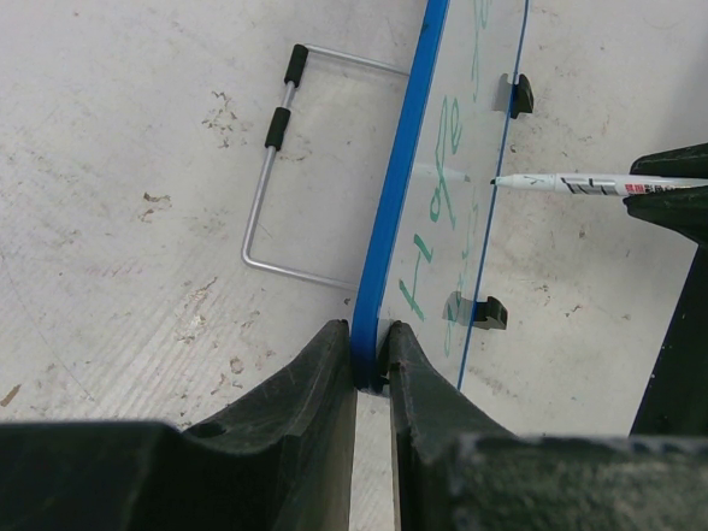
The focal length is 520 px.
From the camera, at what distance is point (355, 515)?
302 millimetres

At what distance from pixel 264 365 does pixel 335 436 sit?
0.211 metres

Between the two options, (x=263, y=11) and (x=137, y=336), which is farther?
(x=263, y=11)

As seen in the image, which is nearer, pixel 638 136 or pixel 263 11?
pixel 263 11

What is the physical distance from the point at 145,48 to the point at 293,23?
0.096 m

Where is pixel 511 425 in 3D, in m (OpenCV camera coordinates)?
(0.104, 0.105, 0.335)

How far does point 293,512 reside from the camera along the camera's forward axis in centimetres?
6.4

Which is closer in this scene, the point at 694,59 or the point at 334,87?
the point at 334,87

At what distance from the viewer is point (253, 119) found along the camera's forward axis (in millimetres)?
336

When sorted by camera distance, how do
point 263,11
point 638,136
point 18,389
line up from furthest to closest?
point 638,136, point 263,11, point 18,389

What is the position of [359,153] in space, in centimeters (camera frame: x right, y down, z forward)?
(0.4, -7.4, 34.8)

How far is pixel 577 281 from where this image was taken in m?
0.369

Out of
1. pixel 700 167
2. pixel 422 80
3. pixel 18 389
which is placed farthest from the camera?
pixel 18 389

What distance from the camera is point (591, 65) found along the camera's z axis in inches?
16.22

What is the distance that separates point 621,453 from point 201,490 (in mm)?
33

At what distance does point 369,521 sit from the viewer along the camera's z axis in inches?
11.95

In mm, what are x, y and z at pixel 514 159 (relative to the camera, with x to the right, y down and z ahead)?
(119, -78, 377)

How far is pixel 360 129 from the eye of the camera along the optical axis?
0.352 metres

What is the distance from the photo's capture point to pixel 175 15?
33.8 centimetres

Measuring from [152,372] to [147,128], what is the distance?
0.144 m

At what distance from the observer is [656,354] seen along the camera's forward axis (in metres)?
0.372

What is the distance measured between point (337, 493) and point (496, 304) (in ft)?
0.748

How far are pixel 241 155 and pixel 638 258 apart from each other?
11.84 inches
